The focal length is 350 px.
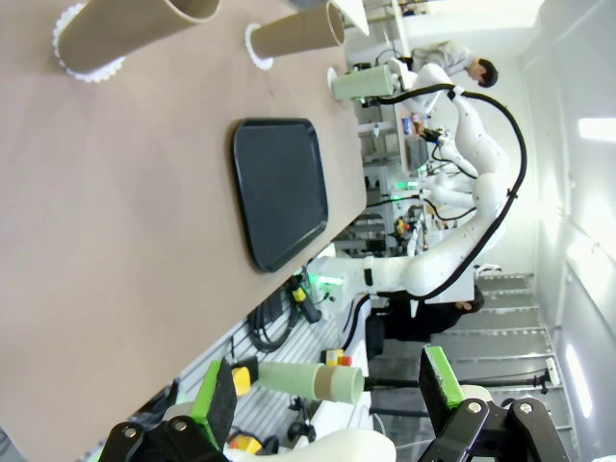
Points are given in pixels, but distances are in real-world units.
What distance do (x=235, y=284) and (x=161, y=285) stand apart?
15.1 cm

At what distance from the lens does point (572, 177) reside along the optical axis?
126.35 inches

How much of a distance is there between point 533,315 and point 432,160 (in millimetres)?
3197

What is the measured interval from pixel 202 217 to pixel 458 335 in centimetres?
451.3

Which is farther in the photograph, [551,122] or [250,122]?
[551,122]

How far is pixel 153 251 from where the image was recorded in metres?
0.385

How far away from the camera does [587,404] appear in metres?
2.284

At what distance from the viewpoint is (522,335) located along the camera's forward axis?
3859 mm

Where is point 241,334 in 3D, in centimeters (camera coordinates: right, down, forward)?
(-14.9, 22.0, 76.7)

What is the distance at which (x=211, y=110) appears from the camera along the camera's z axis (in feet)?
1.585

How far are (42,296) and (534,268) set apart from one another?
5.900 metres

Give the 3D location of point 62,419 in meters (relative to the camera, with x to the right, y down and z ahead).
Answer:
(-0.238, 0.177, 0.248)

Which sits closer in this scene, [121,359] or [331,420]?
[121,359]

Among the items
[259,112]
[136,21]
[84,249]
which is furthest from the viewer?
[259,112]

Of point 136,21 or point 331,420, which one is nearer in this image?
point 136,21

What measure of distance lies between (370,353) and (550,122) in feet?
12.171

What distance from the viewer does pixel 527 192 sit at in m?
4.489

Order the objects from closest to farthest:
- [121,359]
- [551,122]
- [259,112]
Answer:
[121,359], [259,112], [551,122]

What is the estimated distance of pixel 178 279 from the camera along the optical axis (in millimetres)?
419

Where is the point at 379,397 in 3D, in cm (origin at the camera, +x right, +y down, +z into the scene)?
(77.0, 170.4, 341.2)

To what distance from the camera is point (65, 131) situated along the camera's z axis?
0.276 metres

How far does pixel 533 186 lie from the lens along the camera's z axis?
4420mm

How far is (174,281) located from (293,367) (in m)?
0.461
